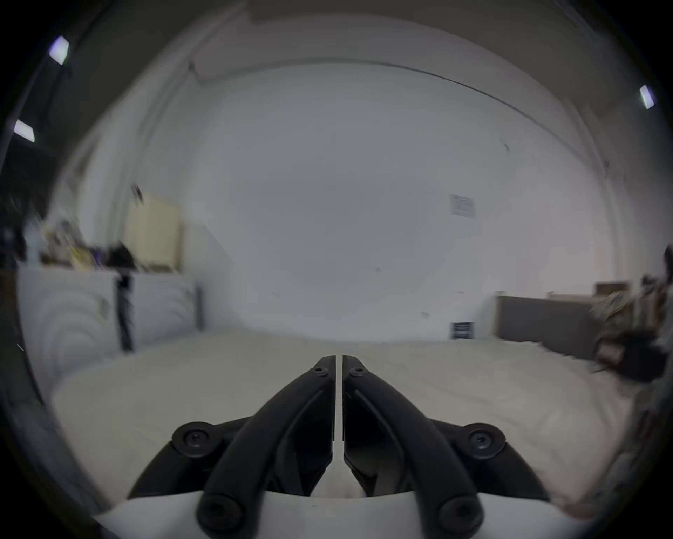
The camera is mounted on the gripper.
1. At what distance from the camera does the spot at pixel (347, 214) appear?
1.28 m
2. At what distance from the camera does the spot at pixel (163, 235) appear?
1.03 m
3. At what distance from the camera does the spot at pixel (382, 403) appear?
0.06 m
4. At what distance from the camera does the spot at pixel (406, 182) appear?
1.28 m
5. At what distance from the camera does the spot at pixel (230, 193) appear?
1.32 m
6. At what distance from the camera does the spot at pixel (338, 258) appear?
1.27 m
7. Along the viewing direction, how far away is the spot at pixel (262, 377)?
0.64 m
